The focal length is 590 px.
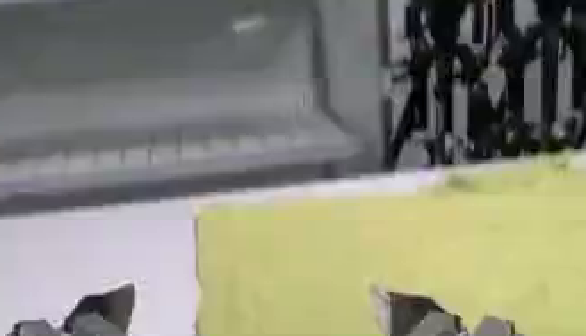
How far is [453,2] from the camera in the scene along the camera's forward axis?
1.281 meters

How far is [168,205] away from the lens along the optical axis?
0.667 m

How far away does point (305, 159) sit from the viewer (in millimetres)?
1155

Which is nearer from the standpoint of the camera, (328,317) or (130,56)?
(328,317)

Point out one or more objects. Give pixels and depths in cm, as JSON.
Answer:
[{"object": "shirt", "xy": [503, 292], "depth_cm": 44.0}]

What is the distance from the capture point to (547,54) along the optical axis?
1400mm

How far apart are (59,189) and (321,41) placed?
2.318 feet

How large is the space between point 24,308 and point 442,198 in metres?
0.426

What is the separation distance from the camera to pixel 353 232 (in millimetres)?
569

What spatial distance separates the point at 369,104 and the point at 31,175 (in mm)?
665

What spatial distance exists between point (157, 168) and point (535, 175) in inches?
26.38

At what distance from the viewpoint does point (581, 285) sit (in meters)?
0.445

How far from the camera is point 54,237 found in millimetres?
586

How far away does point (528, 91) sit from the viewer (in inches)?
55.54

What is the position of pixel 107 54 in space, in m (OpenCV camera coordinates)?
(-0.455, -0.279, 1.390)

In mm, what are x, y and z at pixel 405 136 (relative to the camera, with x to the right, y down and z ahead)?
(273, -81, 1513)

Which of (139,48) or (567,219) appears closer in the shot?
(567,219)

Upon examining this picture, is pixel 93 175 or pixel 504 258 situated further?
pixel 93 175
